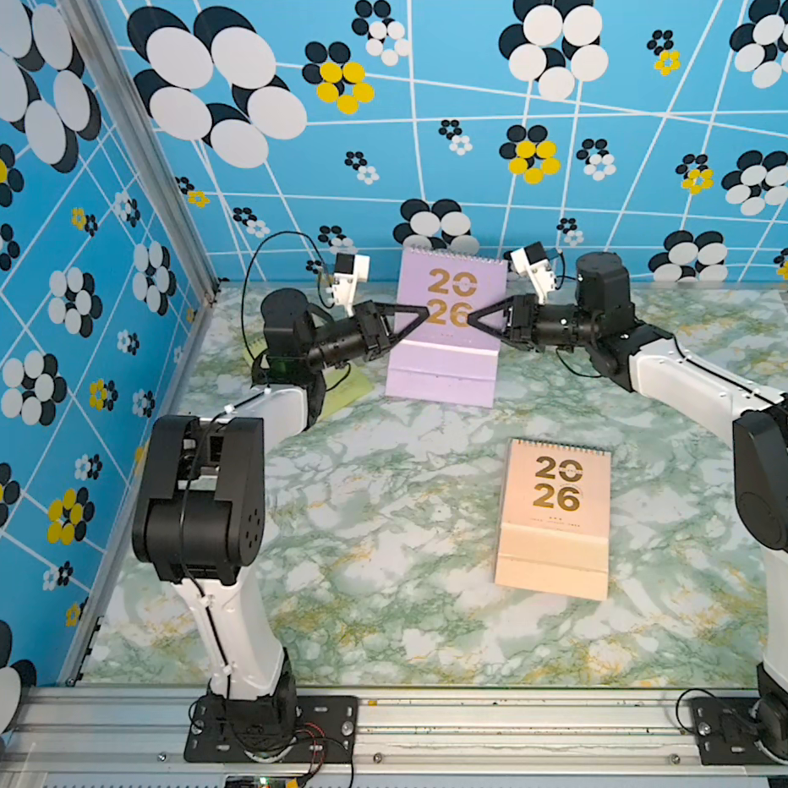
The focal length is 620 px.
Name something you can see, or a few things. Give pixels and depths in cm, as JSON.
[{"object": "pink calendar", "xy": [555, 510], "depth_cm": 88.2}, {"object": "aluminium front rail", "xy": [535, 758], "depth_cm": 73.9}]
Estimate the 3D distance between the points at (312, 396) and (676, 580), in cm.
56.0
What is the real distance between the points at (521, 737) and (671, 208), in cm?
87.4
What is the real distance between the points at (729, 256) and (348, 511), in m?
0.851
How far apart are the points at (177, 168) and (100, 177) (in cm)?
15.8
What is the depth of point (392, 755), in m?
0.746
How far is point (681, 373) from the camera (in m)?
0.659
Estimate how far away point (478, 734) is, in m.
0.767
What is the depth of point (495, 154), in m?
1.053
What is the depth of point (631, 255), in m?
1.218
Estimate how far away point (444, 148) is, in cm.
104.7
